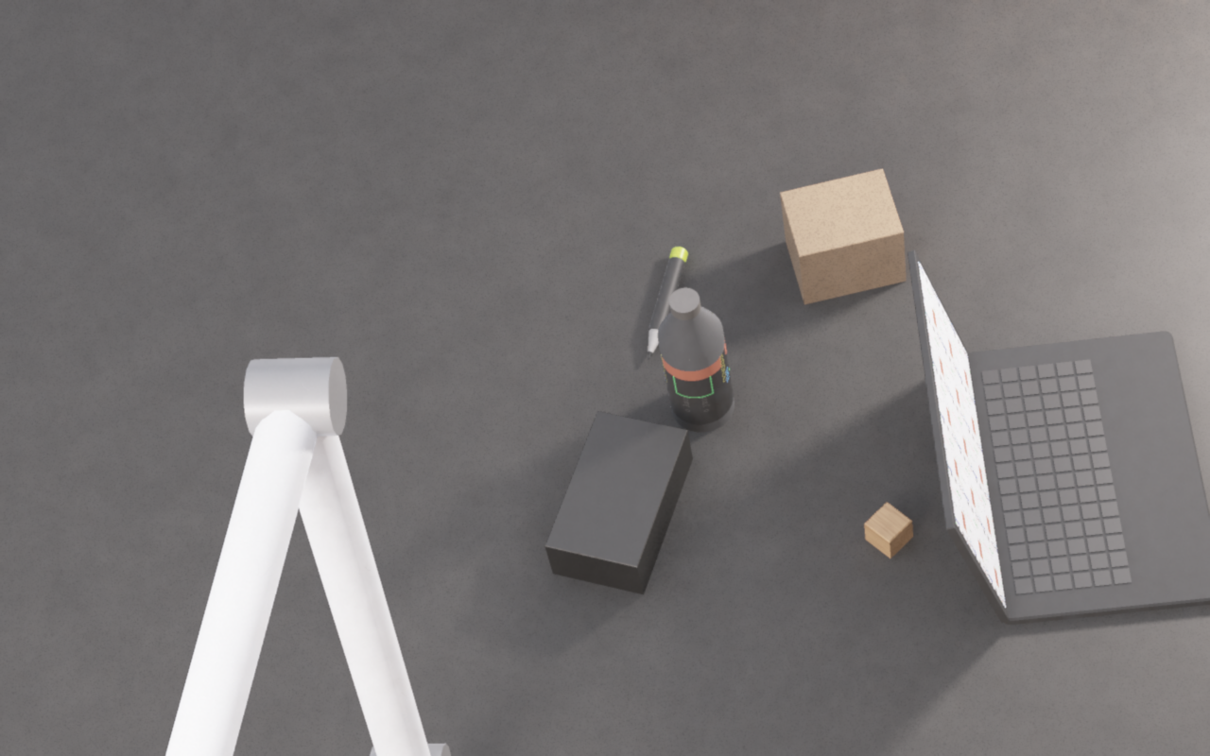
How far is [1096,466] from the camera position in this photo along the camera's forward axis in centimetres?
257.8

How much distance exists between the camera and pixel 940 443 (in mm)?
2399

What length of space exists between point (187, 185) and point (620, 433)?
0.66 metres

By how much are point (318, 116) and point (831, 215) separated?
2.126 ft

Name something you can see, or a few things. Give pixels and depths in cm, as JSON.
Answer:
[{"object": "bottle", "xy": [695, 364], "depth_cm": 257.3}, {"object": "cube", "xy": [889, 530], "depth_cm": 254.4}]

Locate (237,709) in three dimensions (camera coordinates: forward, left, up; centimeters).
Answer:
(188.8, 26.8, -24.2)

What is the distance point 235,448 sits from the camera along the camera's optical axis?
2.74m

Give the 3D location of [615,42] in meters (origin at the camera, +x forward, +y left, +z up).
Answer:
(2.990, -0.013, 0.389)

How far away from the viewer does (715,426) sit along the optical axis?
8.765ft

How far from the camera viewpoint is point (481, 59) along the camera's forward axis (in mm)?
3002

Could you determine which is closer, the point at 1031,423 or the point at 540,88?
the point at 1031,423

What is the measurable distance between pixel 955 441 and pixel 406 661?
0.58m

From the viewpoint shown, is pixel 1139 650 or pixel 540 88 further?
pixel 540 88

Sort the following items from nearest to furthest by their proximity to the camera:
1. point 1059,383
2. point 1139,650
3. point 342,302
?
point 1139,650, point 1059,383, point 342,302

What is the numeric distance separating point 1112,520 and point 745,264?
50.1cm

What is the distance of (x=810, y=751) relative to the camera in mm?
2459

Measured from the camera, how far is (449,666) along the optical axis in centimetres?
256.1

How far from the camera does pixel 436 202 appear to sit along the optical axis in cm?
289.1
